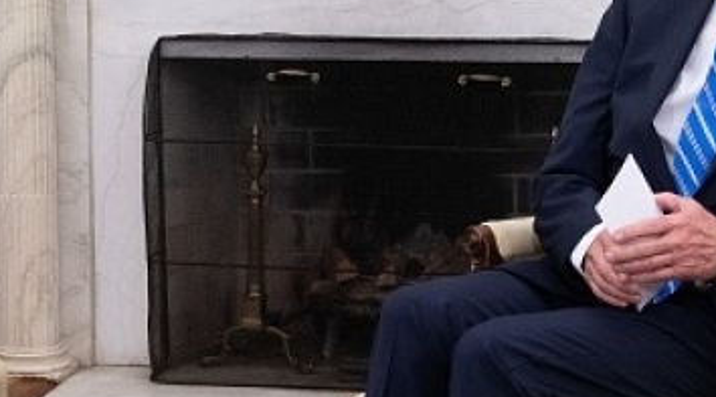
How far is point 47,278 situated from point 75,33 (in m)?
0.62

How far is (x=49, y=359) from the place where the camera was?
5620 millimetres

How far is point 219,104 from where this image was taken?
5.61m

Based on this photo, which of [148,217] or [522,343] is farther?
[148,217]

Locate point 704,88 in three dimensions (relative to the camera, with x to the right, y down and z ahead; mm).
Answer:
(526, -168, 3429)

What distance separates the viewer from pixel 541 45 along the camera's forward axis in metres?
5.34

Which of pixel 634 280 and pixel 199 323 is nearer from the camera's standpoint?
pixel 634 280

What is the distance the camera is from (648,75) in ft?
11.5

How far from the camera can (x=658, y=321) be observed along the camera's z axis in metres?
3.29

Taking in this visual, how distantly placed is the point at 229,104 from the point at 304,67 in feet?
0.87

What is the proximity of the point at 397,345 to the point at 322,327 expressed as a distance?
2.36 metres

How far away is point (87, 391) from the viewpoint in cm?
548

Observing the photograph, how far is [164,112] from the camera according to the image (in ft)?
18.2

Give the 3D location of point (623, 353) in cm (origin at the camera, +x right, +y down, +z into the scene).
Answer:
(38, 22, 321)

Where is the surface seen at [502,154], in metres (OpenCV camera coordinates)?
(0.35, -0.10, 5.38)

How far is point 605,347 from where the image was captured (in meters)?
3.21

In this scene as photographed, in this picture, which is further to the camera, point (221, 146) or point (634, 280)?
point (221, 146)

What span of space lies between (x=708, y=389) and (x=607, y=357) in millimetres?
159

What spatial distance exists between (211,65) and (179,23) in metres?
0.13

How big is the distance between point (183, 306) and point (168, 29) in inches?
27.5

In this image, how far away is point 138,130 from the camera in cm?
565
